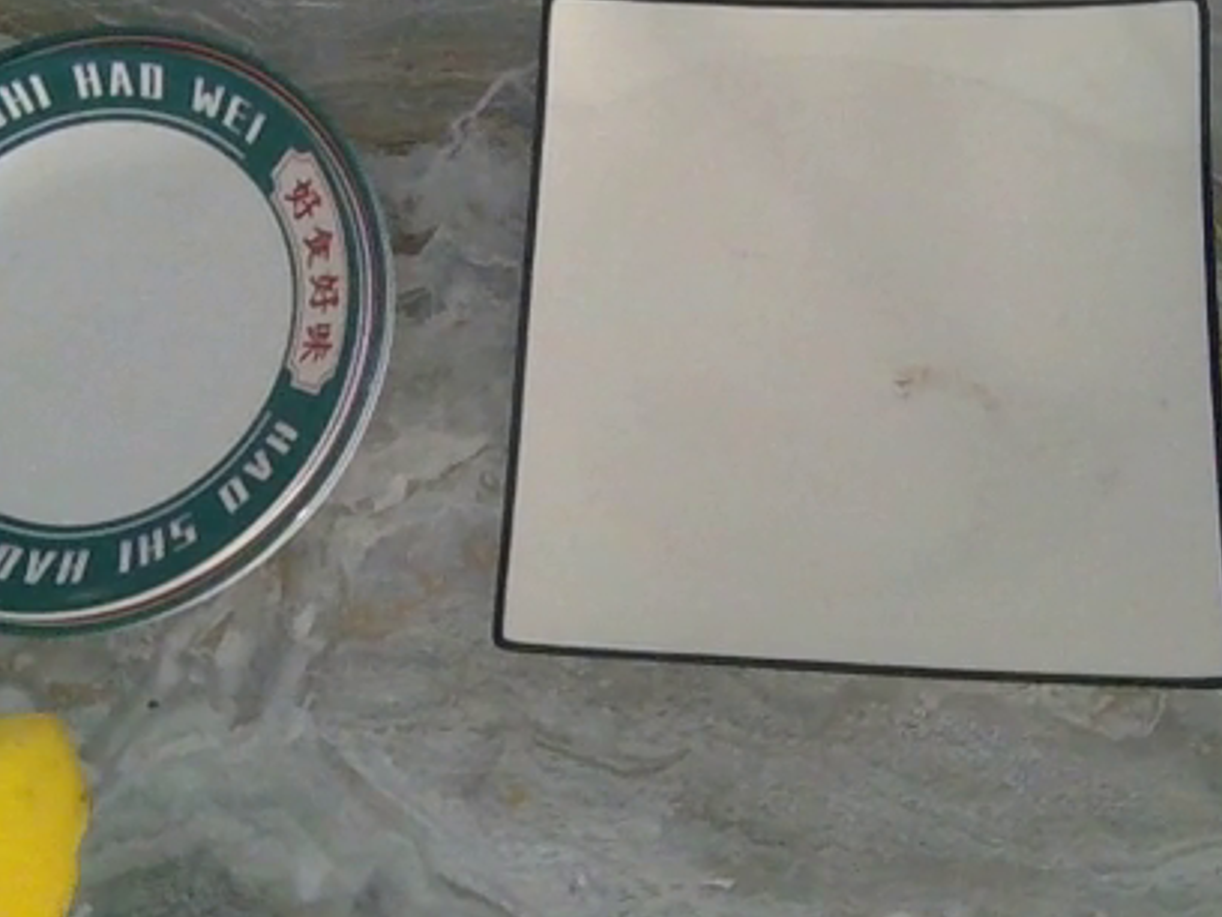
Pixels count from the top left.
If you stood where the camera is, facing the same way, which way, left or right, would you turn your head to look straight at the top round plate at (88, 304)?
left

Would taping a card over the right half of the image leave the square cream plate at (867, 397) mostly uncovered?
no

